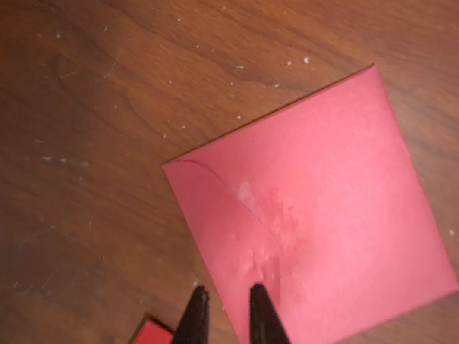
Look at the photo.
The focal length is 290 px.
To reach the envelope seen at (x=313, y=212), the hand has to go right.
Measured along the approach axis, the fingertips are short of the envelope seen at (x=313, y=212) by 4.6cm.
